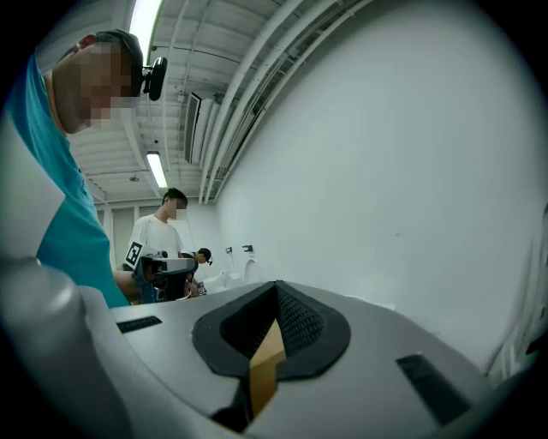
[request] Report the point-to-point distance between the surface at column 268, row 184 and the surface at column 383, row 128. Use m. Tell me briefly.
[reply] Best guess: 1.12 metres.
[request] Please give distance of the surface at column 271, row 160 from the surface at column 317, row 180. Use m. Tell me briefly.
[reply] That's roughly 0.65 metres.
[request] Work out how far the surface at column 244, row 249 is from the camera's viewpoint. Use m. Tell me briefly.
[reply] That's 1.95 metres.
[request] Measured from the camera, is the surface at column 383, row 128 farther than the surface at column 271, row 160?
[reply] no
